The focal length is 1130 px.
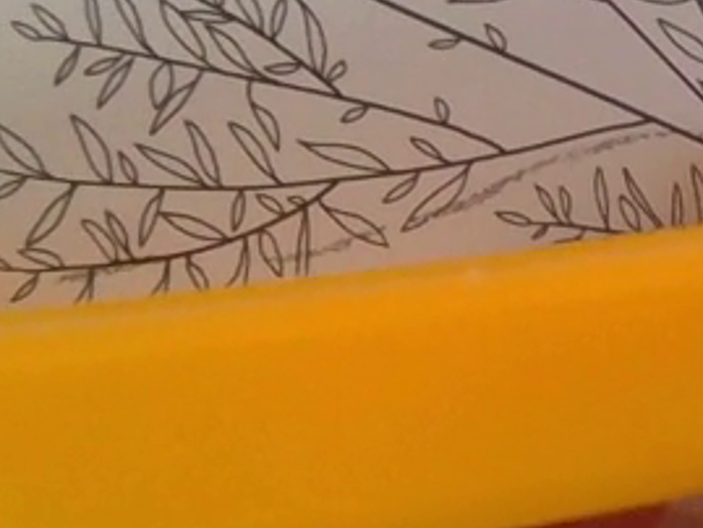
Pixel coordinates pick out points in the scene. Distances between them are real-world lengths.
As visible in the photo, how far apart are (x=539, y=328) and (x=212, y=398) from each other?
1.2 cm

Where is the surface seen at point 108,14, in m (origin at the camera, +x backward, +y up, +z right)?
(-0.117, 0.024, -0.022)

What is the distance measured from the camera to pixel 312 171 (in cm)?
11.9

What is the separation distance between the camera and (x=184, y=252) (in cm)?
12.0

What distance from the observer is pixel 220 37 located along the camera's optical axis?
117 mm

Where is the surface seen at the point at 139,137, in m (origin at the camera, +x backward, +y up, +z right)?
(-0.118, 0.012, -0.020)

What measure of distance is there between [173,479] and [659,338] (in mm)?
18

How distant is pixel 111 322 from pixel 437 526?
14 mm

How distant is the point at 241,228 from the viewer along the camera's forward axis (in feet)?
0.392

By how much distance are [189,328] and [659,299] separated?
0.057ft

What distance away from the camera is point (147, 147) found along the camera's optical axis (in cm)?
11.8

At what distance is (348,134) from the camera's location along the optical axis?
0.118 meters

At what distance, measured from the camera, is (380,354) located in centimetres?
4.2

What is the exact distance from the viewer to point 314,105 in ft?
0.387

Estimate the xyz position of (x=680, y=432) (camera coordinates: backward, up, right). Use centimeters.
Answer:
(-4.3, -0.7, 1.3)

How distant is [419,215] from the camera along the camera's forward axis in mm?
120
